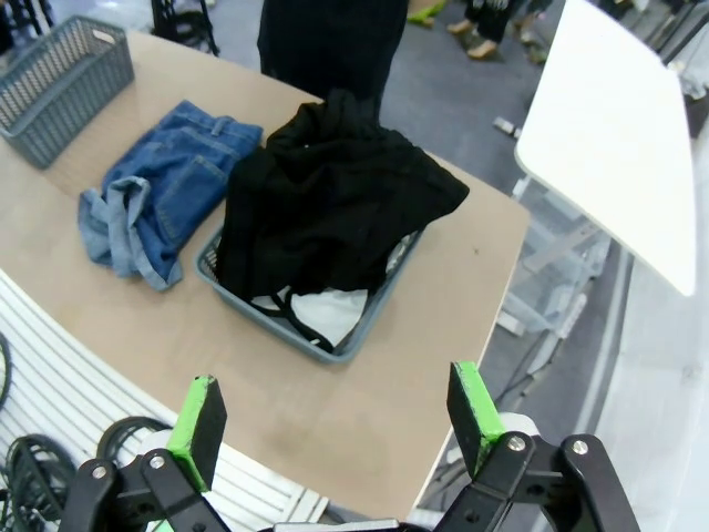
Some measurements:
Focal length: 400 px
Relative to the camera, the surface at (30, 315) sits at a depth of 24.7 inches.
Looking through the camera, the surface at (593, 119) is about 34.6 inches away.
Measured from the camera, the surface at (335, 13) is 26.7 inches away.
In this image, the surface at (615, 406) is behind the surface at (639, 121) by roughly 18.4 inches.
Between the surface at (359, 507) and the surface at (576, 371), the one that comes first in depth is the surface at (359, 507).
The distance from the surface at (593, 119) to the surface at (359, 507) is 40.8 inches.
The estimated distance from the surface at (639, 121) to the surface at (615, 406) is 45.3 inches.
